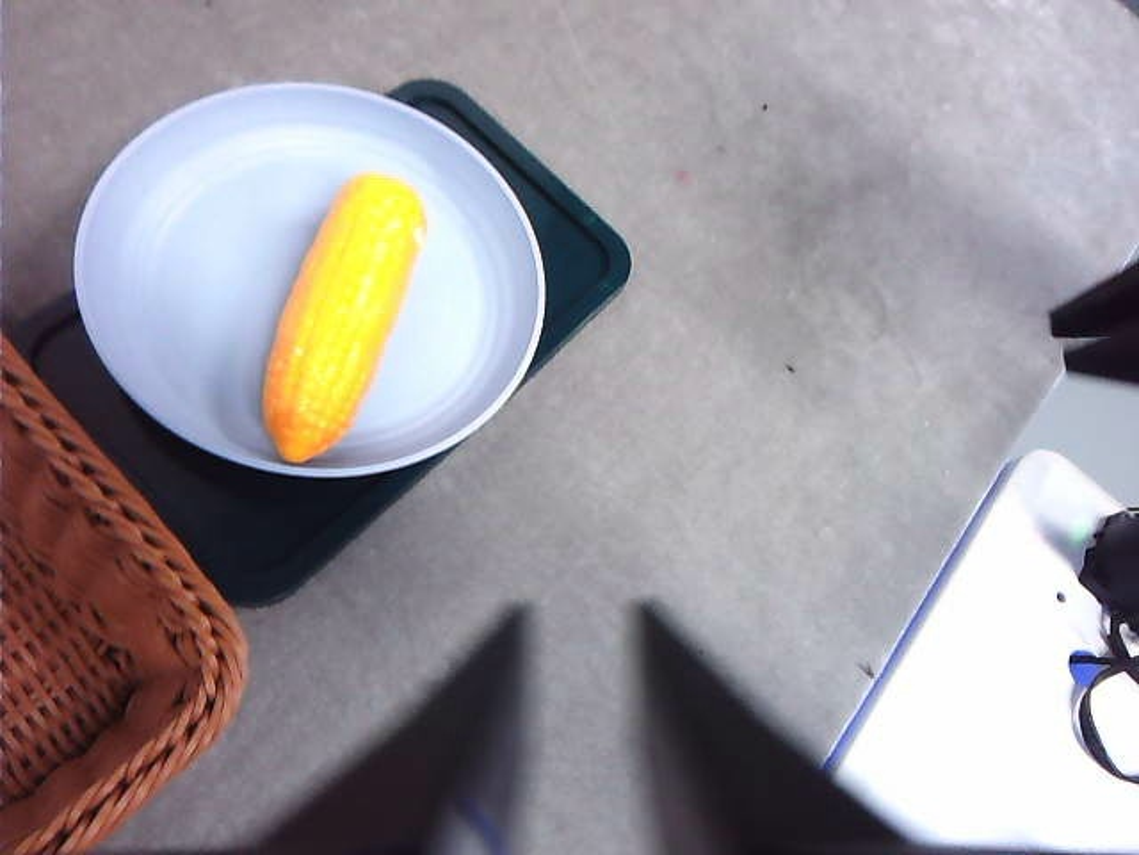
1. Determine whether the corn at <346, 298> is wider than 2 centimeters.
Yes
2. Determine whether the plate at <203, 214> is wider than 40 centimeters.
No
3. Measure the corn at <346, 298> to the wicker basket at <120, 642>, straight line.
~16 centimeters
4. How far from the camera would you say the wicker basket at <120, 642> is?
About 30 centimeters.
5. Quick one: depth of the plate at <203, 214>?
That's 39 centimeters.
